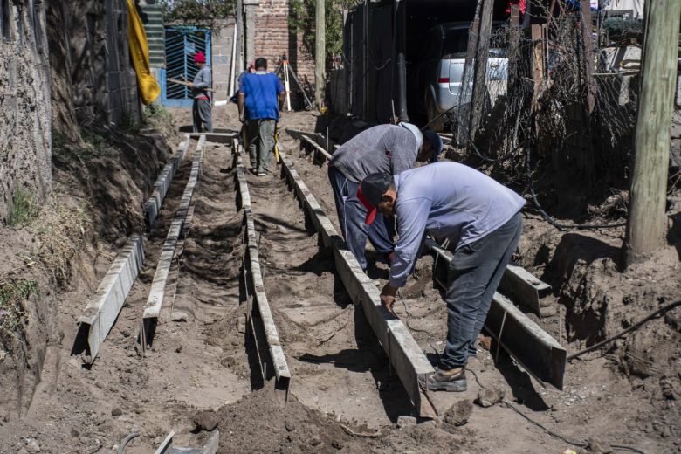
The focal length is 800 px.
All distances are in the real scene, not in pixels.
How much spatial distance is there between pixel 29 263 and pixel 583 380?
357cm

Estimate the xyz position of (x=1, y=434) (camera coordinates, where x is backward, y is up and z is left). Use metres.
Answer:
(-3.87, -1.00, 1.63)

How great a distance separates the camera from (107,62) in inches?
540

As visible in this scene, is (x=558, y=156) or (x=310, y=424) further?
(x=558, y=156)

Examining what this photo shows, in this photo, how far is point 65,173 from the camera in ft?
26.5

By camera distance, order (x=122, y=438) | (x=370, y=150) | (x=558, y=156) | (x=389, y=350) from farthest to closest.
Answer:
1. (x=558, y=156)
2. (x=370, y=150)
3. (x=389, y=350)
4. (x=122, y=438)

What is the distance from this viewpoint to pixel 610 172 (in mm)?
7250

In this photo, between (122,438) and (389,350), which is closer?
(122,438)

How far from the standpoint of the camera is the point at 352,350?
18.9 feet

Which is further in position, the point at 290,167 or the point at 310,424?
the point at 290,167

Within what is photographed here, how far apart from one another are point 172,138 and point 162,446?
14108 mm

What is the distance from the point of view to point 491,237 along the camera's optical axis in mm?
4609

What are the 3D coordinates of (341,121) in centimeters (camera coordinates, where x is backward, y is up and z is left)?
(-1933, 253, -3)

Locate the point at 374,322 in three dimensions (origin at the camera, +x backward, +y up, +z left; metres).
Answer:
(-5.60, -0.67, -0.23)

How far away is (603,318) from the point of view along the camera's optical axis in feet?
17.5

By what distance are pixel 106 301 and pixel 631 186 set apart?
3712 millimetres

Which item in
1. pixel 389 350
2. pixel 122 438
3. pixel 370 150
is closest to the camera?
pixel 122 438

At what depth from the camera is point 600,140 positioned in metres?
7.47

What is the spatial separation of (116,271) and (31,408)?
2.09m

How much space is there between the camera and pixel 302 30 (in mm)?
24844

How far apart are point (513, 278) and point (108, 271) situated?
322 centimetres

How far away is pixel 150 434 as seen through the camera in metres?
4.34

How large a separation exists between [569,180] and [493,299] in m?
2.66
